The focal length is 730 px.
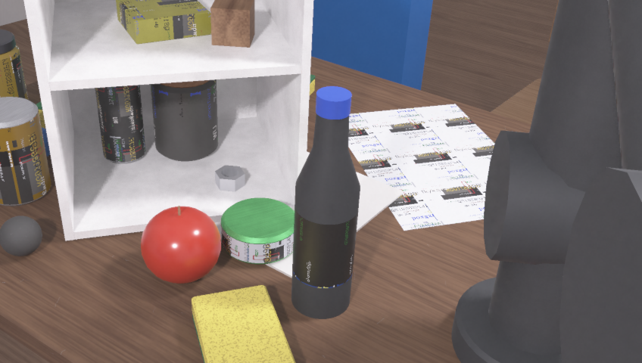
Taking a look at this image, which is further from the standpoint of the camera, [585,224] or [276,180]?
[276,180]

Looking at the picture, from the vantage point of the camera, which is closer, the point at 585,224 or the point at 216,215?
the point at 585,224

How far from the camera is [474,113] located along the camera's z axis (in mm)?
1121

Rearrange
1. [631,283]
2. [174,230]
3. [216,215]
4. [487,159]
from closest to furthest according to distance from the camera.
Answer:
[631,283], [174,230], [216,215], [487,159]

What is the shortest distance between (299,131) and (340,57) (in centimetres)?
171.5

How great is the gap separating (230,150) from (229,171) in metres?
0.075

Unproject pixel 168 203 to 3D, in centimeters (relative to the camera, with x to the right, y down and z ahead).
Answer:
(-17.9, 2.6, 85.0)

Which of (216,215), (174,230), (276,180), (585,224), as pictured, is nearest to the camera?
(585,224)

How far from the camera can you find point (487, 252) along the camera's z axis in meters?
0.617

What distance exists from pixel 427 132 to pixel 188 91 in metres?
0.366

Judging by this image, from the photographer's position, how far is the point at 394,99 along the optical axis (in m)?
1.148

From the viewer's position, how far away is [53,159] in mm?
742

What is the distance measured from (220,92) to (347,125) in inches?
16.66

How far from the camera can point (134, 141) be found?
906 mm

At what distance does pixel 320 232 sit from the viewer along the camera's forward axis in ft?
2.165

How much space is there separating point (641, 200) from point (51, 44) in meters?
0.675

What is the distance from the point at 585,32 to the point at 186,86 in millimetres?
509

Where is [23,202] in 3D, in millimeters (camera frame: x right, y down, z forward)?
(-348, 24, 848)

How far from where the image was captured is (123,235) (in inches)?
32.07

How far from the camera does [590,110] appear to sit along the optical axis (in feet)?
1.704

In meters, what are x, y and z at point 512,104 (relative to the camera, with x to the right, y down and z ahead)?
(0.553, -0.221, 2.090)

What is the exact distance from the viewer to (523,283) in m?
0.615

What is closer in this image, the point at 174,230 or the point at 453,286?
the point at 174,230
